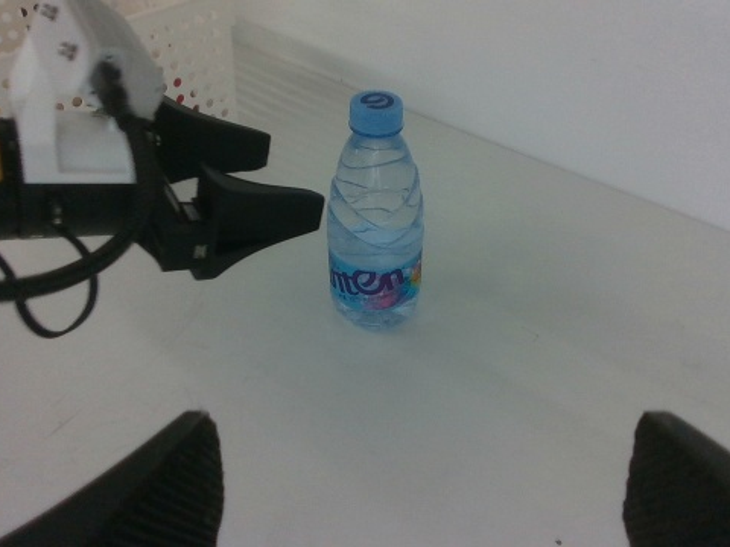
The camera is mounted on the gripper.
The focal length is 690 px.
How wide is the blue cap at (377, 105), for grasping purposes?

Around 3.1 cm, I'd say.

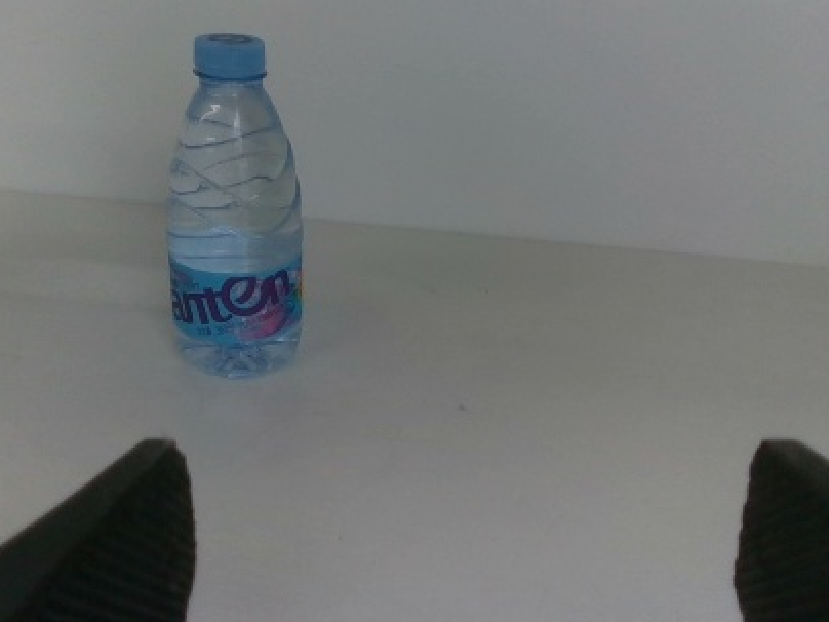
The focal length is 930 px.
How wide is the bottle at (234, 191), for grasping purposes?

Around 6.4 cm, I'd say.

